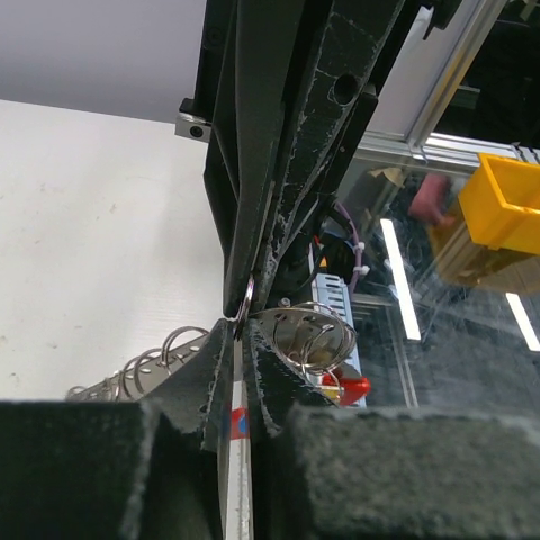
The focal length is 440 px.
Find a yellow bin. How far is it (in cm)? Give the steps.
Location: (531, 190)
Opposite edges: (524, 252), (539, 165)
Apparent size = √((539 - 524)² + (252 - 165)²) = 88 px
Actual size ≈ 13.2 cm
Depth = focal length · actual size / apparent size = 440 · 13.2 / 88 = 66.0 cm
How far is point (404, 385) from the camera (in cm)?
46.6
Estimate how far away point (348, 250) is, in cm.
57.8
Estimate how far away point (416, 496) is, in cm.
3.0
